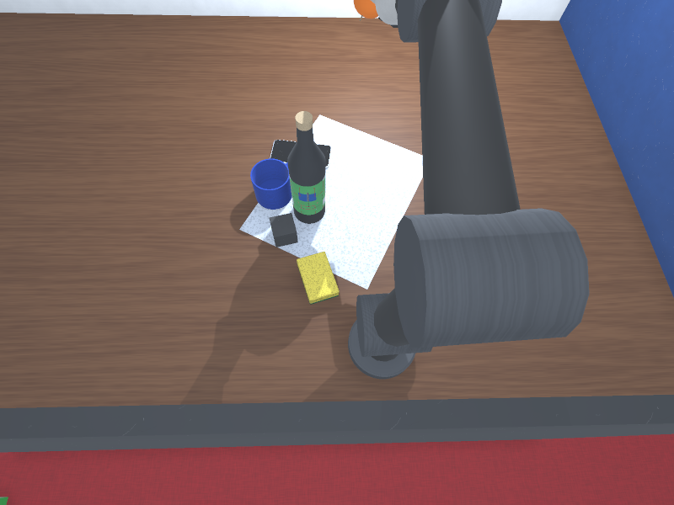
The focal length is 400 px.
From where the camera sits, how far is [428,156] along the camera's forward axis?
369 millimetres

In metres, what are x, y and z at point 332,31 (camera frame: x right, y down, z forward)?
(-0.015, -0.695, 1.255)

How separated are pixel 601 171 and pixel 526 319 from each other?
3.228ft

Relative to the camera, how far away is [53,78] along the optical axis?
1.13 meters

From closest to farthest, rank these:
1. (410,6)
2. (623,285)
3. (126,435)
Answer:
(126,435) → (410,6) → (623,285)

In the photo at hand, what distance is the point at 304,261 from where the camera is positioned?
872 mm

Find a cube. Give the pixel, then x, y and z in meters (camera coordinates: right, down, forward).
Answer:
[283,230], at (-0.118, -0.049, 0.878)

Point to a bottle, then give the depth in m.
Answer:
(307, 172), 0.775 m

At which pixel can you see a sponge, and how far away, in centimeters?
(318, 278), 85.6 centimeters

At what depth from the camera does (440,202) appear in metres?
0.33

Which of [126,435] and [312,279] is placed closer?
[126,435]

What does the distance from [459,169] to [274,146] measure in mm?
779

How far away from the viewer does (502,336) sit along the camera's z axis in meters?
0.29

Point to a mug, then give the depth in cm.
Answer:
[270,179], 99.4 cm

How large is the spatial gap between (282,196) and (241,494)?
3.699ft

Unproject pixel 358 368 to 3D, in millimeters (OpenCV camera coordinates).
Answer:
(43, 230, 793)

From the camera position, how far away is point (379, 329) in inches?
23.43

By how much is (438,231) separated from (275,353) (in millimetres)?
607

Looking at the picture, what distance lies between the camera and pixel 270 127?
1074mm

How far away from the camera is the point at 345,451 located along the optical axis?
1.49m

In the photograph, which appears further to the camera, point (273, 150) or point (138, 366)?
point (273, 150)
